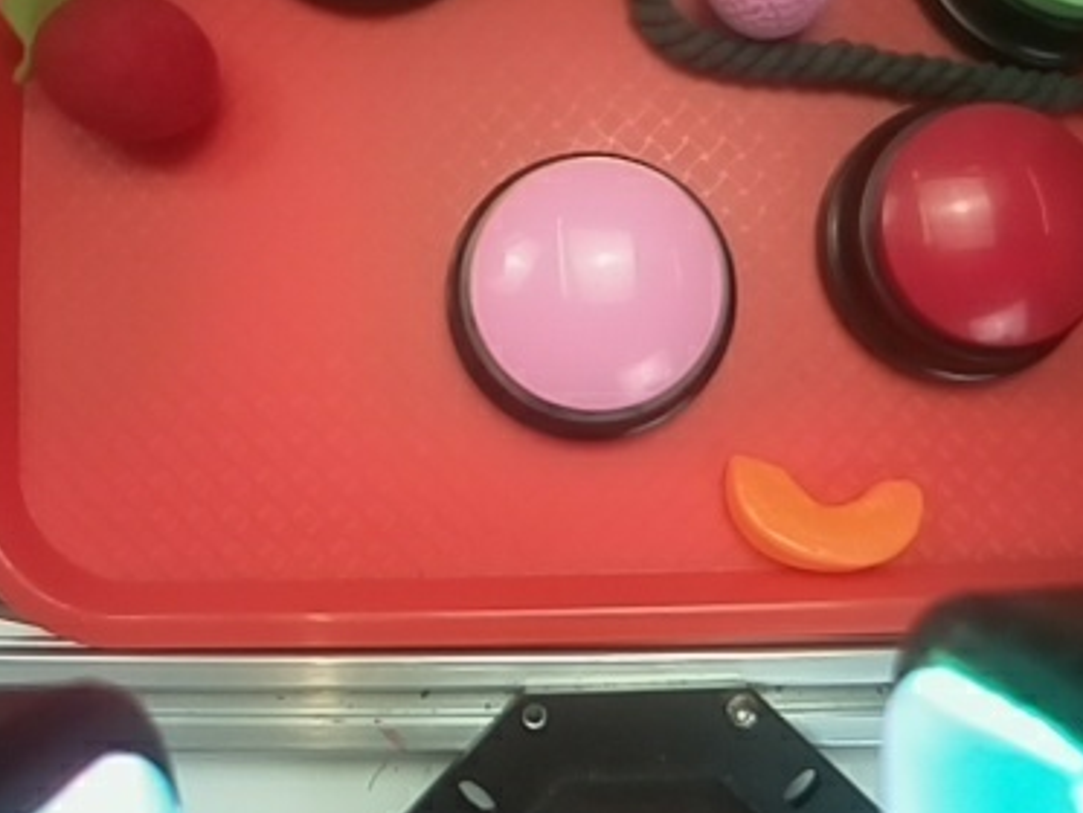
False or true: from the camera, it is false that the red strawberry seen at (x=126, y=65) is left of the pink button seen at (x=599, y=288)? false
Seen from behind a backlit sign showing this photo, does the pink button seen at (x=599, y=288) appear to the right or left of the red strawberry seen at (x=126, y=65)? left
